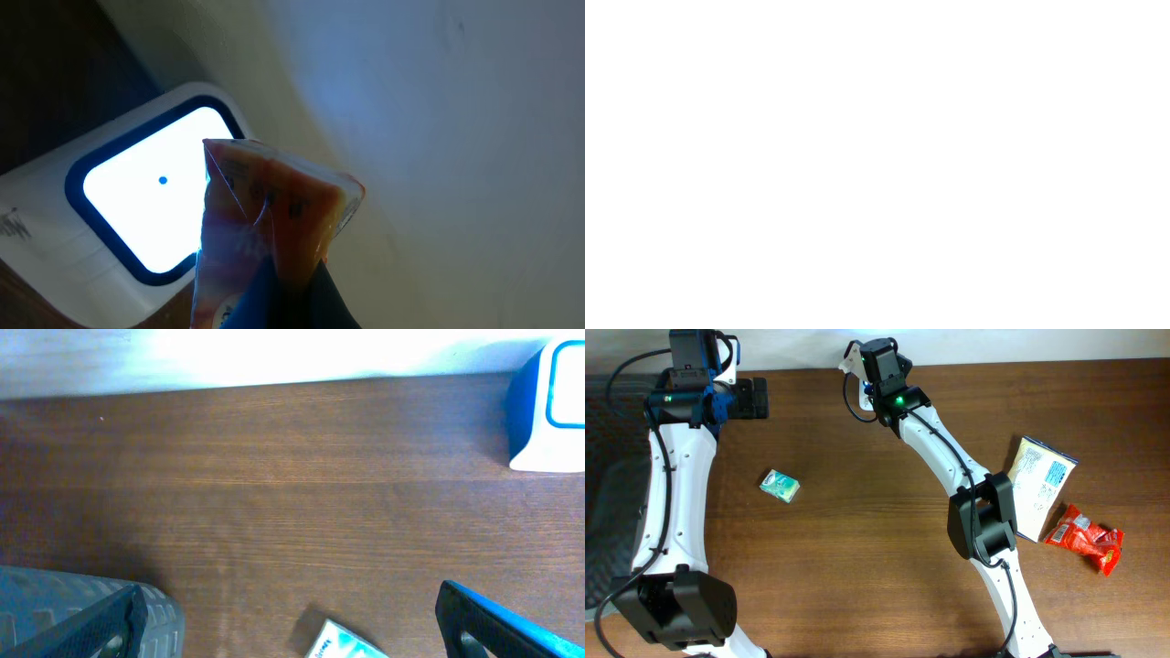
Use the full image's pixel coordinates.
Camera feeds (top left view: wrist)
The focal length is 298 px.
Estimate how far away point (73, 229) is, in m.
0.125
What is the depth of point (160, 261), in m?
0.147
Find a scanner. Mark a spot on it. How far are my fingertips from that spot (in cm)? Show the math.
Where the fingertips would meet: at (288, 271), depth ≈ 9.5 cm
Scanner: at (55, 251), depth ≈ 12.8 cm
Forward = object depth − fingertip depth = 12.8 − 9.5 = 3.3 cm
Right of the fingertips ≈ -10.2 cm
Down from the fingertips ≈ 0.4 cm
Distance = √(forward² + right² + down²) = √(3.3² + (-10.2)² + 0.4²) = 10.7 cm
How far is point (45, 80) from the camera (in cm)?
17.7
